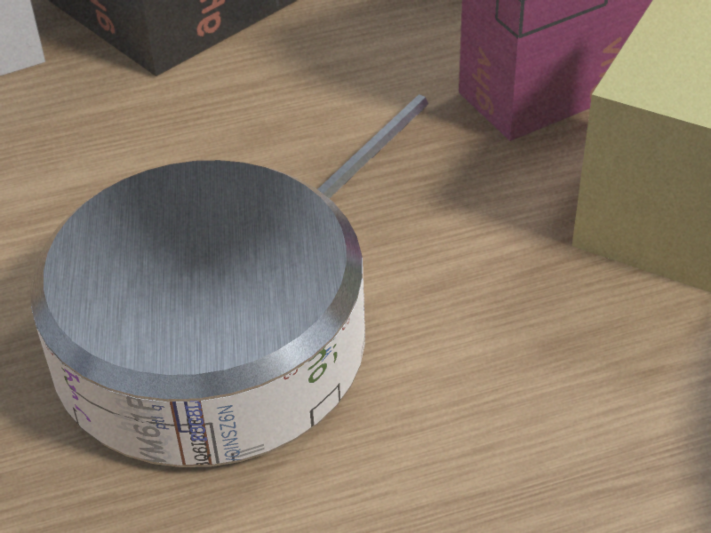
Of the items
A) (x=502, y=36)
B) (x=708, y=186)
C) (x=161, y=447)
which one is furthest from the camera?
(x=502, y=36)

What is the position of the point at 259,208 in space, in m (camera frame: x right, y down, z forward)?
(-0.025, -0.015, 0.335)

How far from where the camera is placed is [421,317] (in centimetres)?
35.3

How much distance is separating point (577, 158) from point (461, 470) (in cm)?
12.6

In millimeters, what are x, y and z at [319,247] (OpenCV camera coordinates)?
(-9, -5, 324)

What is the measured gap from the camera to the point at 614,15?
39.2 cm

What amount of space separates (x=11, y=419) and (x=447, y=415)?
4.49 inches

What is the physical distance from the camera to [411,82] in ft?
1.407

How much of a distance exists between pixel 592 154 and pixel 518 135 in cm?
6.2

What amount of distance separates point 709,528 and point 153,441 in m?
0.136

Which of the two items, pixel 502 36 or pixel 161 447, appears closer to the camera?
pixel 161 447

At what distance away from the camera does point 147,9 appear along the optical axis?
41.5 cm

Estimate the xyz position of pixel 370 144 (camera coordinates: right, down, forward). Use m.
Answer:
(0.005, -0.039, 0.399)

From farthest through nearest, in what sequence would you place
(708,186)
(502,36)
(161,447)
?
(502,36), (708,186), (161,447)

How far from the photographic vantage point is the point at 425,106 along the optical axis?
41.6 centimetres

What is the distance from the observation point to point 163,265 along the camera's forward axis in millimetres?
321

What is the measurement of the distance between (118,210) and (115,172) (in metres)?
0.067

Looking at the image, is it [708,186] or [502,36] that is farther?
[502,36]

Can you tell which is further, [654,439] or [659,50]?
[659,50]

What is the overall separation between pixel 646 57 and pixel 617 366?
0.084 metres

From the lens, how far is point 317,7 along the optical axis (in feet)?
1.515

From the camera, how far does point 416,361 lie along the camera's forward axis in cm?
34.2

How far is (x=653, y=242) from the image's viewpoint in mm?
355
